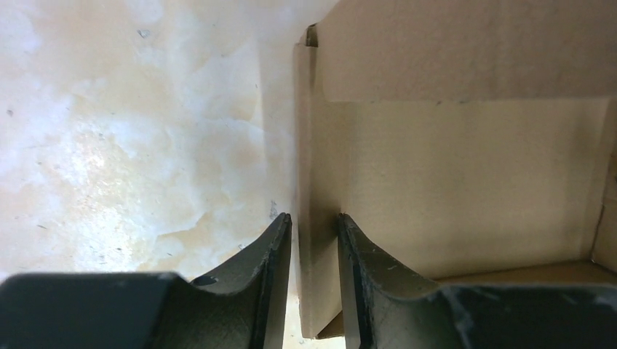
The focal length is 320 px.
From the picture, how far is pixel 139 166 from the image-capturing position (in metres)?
0.143

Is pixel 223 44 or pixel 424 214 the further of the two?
pixel 424 214

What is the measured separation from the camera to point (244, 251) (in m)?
0.093

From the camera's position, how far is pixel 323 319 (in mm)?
165

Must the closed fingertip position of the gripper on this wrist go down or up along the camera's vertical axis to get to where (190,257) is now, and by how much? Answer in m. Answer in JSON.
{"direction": "down", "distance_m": 0.023}

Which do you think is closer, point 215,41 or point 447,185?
point 215,41

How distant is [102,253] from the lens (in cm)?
15.1

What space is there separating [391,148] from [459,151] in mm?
39

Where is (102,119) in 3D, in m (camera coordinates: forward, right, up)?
(0.136, -0.092, 0.024)

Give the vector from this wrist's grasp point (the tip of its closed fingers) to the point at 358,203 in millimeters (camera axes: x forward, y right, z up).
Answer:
(19, 24, 4)

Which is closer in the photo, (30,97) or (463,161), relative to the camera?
(30,97)

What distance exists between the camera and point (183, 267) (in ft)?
0.525

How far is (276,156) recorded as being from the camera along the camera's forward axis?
154 millimetres

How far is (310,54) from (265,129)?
0.040m

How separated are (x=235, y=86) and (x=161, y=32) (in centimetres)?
3.7

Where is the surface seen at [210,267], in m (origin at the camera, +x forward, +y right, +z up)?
(0.162, -0.053, -0.048)

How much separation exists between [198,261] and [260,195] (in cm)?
4.7

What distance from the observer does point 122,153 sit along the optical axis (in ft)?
0.462

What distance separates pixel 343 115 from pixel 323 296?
0.092m

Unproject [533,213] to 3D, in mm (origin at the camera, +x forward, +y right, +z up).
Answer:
(187, 132, -23)

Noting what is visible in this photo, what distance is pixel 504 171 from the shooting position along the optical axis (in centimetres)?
17.7

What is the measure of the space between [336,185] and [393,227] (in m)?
0.045

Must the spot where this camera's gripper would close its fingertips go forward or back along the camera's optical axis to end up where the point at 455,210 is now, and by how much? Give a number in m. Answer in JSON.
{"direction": "forward", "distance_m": 0.029}

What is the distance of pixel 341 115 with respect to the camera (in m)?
0.151

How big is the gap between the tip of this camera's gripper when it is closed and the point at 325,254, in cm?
2.3
